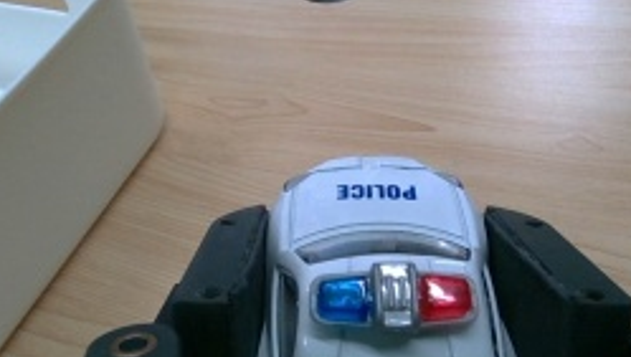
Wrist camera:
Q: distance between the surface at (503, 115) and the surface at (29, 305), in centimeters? 25.1cm
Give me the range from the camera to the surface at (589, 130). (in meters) 0.283m
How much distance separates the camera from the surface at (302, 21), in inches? 14.8in
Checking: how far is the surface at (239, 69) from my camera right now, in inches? 13.8in
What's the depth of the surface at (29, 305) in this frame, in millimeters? 240mm
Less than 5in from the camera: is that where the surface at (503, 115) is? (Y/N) N
